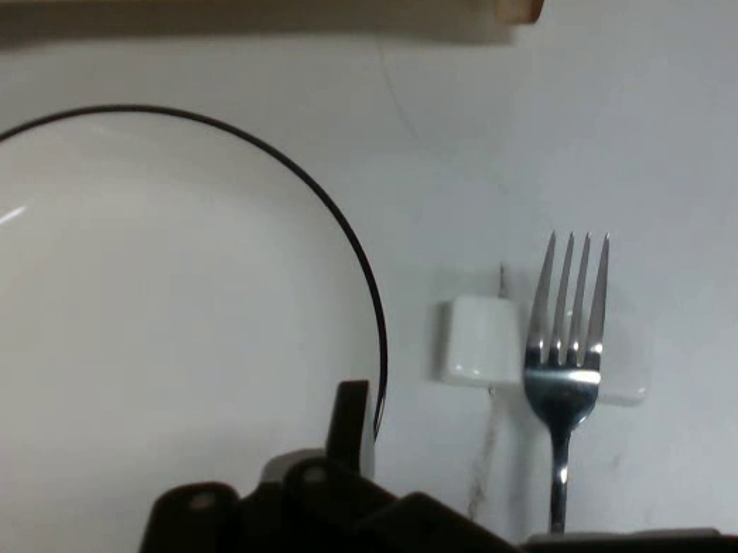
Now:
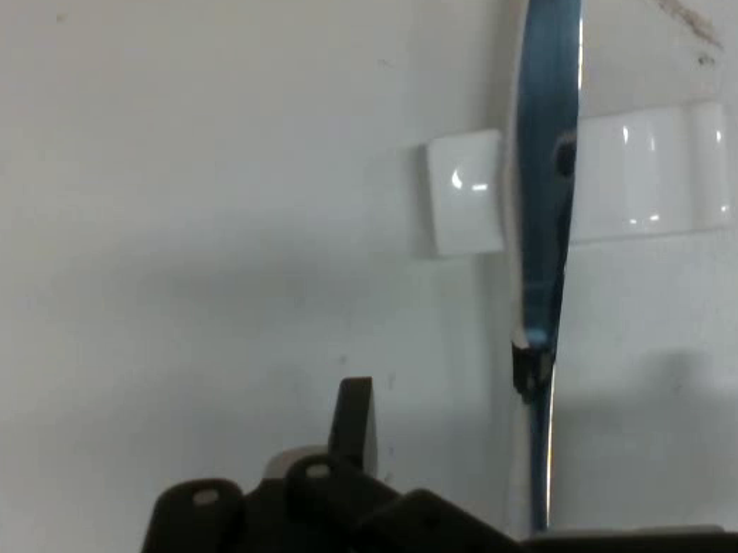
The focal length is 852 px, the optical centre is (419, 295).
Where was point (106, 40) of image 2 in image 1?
out of view
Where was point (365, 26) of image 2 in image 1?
out of view
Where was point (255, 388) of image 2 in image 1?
out of view
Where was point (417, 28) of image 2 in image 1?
out of view
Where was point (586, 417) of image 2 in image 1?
out of view
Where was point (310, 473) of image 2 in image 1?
on the gripper
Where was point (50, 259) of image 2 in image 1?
out of view
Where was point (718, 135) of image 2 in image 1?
out of view
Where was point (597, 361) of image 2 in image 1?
out of view
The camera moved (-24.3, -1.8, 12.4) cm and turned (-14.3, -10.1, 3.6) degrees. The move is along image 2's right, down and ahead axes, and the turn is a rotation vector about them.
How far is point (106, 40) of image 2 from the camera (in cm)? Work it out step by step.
Same point in image 1: out of view, so can't triangulate
Depth ≈ 24.9 cm
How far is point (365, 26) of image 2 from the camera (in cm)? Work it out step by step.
Same point in image 1: out of view, so can't triangulate
Depth ≈ 23.7 cm
